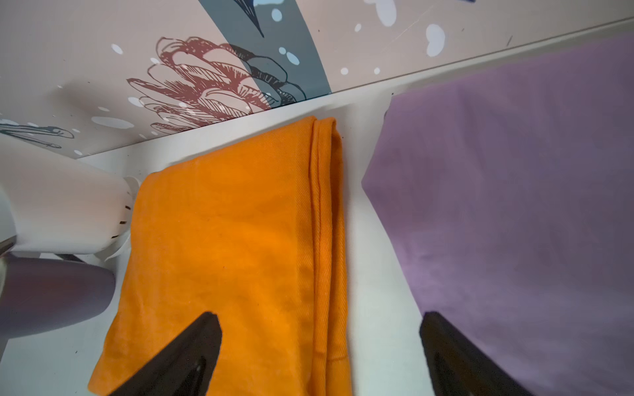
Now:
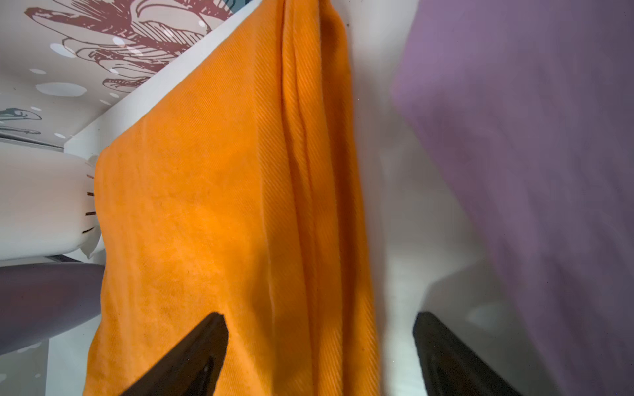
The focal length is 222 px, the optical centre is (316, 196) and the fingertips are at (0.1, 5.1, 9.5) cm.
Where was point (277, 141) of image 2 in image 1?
[306, 193]
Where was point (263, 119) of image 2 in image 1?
[300, 181]
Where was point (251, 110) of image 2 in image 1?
[292, 175]
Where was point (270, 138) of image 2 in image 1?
[303, 191]
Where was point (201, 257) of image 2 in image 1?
[239, 257]
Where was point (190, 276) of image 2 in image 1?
[224, 270]
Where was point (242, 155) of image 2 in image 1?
[282, 197]
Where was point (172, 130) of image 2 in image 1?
[225, 173]
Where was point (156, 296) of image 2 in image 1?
[191, 285]
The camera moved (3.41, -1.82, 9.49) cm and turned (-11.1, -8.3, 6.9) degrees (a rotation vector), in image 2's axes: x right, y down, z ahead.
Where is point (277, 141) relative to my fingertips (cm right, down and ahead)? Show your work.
Match in image 1: (306, 193)
Lens distortion: small
Corrected for the turn = (306, 193) rotated by (11.1, 8.3, -6.9) degrees = (335, 149)
Disparity in x = 335 - 277 = 58 px
Pixels from centre = 335 - 316 = 19 px
Depth = (focal length * move right - pixels from centre * move ahead) / disparity = (222 * 3.41 - 19 * 9.49) / 58 = (757.02 - 180.31) / 58 = 576.71 / 58 = 9.9 cm
Right of the camera: about -1.7 cm
Down from the camera: about -2.3 cm
From the fingertips = (right, down, depth) - fingertips = (-1.7, -2.3, 9.9) - (0.1, 5.1, 9.5) = (-1.8, -7.4, 0.4) cm
Between the fingers? no
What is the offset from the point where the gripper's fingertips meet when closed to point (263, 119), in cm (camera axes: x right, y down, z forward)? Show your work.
Match in image 1: (300, 181)
Lens distortion: small
Corrected for the turn = (300, 181) rotated by (11.1, 8.3, -6.9) degrees = (328, 137)
Disparity in x = 328 - 263 = 65 px
Pixels from centre = 328 - 316 = 12 px
Depth = (focal length * move right - pixels from centre * move ahead) / disparity = (222 * 3.41 - 12 * 9.49) / 65 = (757.02 - 113.88) / 65 = 643.14 / 65 = 9.9 cm
Right of the camera: about -2.4 cm
Down from the camera: about -3.2 cm
From the fingertips = (right, down, depth) - fingertips = (-2.4, -3.2, 9.9) - (0.1, 5.1, 9.5) = (-2.5, -8.3, 0.4) cm
Between the fingers? no
